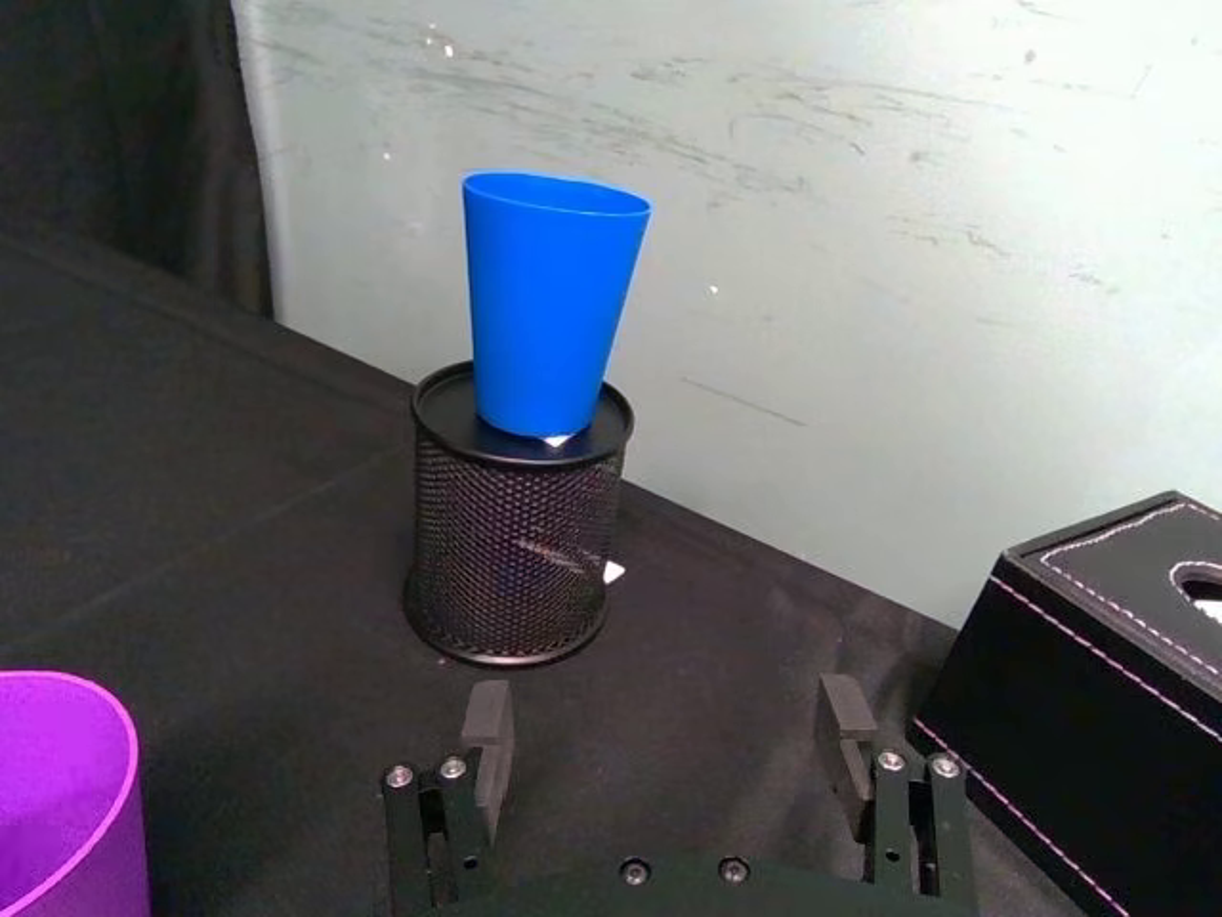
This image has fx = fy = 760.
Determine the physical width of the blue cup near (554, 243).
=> ~4.9 centimetres
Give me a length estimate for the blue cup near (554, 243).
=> ~9.5 centimetres
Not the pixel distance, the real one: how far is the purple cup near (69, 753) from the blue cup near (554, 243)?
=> ~18.8 centimetres
